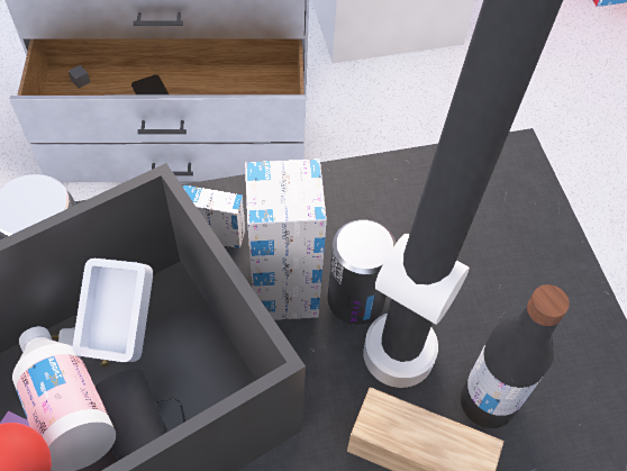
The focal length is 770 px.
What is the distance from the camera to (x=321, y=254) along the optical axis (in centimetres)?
76.0

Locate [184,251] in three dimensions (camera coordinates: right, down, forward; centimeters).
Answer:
(-14.2, 1.7, 85.0)

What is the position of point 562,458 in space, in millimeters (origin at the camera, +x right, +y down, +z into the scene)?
(257, 230, 798)

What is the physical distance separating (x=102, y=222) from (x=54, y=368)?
5.96 inches

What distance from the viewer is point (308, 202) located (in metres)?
0.718

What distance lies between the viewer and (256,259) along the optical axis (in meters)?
0.757

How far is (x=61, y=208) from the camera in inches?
31.62

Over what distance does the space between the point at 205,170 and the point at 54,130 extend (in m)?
0.357

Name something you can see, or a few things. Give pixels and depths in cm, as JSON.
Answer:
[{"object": "tray", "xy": [112, 310], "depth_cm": 75.6}, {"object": "block", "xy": [425, 446], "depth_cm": 74.2}, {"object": "bottle", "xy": [62, 401], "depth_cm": 68.3}, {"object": "box", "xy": [220, 214], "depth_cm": 86.6}]

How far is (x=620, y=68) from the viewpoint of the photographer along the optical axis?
2.175 m

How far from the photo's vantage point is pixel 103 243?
31.35 inches

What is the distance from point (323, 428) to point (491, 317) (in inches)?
9.27

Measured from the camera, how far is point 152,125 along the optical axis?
1719 millimetres

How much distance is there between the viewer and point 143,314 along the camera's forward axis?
74.1cm

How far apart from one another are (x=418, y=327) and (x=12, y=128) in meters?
1.566
